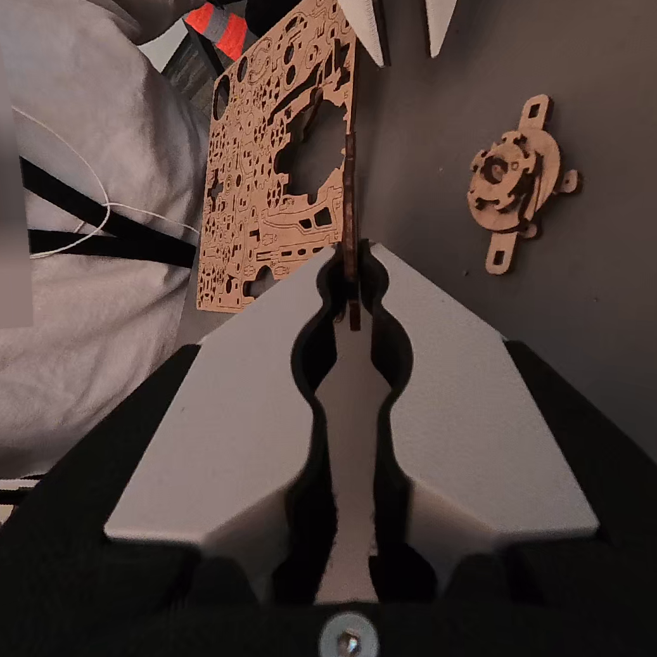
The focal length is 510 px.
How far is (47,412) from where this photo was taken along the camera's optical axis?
1.169ft

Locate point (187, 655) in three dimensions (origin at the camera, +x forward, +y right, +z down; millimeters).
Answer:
(53, -13, 31)

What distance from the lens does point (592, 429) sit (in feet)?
0.254

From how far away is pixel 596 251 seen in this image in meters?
0.129

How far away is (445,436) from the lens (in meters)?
0.078

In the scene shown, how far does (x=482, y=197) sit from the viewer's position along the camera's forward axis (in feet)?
0.463

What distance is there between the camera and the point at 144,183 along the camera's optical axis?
1.227ft

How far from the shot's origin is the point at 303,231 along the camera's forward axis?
0.243 metres

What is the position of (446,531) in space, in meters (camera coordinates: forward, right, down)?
(0.069, 0.016, 0.026)

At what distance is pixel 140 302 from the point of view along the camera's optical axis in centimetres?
38.5

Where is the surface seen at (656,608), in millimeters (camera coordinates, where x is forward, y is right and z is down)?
(57, 37, 31)

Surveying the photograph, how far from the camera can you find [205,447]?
0.078 m
